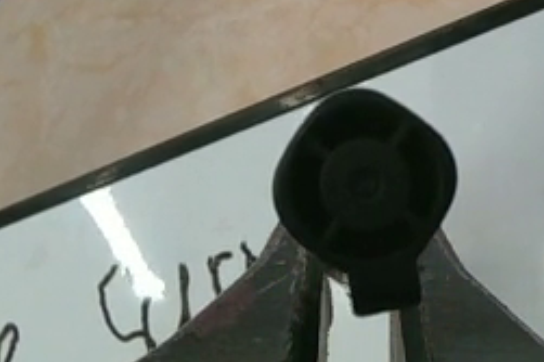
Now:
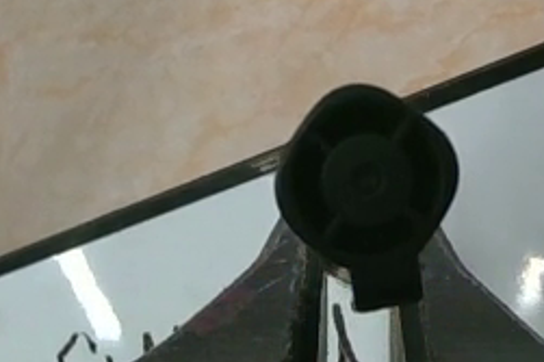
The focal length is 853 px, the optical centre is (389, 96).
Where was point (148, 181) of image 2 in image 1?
hidden
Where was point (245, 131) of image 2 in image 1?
hidden
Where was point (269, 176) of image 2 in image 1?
[302, 109]
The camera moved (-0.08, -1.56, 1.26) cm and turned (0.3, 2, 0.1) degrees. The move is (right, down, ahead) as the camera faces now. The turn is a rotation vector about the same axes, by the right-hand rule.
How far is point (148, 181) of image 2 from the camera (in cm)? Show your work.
In image 1: hidden, so can't triangulate
Depth by eye: about 55.9 cm
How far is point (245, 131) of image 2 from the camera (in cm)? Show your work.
In image 1: hidden, so can't triangulate
Depth by eye: about 54.2 cm
